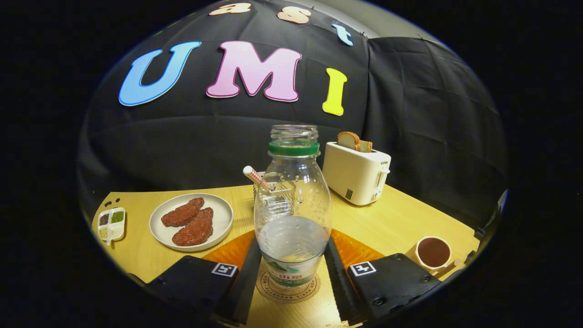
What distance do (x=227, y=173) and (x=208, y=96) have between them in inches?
11.53

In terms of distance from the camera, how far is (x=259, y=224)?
0.318 feet

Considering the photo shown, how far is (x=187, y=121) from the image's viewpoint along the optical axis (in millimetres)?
330

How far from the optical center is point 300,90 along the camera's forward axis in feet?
1.663

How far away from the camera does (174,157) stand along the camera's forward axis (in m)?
0.342

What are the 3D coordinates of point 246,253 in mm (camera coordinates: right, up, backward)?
(-37, -72, -91)

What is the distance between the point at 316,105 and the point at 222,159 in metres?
0.448

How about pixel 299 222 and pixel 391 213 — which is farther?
pixel 391 213

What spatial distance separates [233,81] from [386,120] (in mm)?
917

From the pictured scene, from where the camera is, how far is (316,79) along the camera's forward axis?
20.97 inches

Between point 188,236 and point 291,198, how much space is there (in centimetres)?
23.8

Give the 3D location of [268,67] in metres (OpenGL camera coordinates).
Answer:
(-0.096, 0.414, -0.399)

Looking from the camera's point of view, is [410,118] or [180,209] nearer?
[180,209]

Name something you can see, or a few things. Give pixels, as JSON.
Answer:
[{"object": "round printed coaster", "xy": [288, 297]}, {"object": "green neck ring", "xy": [294, 149]}]

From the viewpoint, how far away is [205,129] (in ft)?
1.216

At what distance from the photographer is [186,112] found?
0.318 m

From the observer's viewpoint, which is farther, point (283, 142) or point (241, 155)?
point (241, 155)

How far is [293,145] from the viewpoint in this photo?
8.4 centimetres
